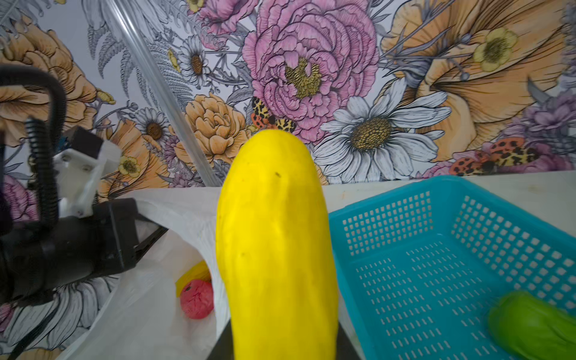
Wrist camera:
i need the depth for the spot at pixel (292,90)
[centimetres]
55.4
i need the depth for the spot at pixel (78,136)
[centimetres]
20.5
Taking depth into account, what's the distance between the spot at pixel (235,35) and the spot at pixel (94,165), in centimetres?
48.7
What is the depth value of the spot at pixel (484,218), in centimetres?
30.9
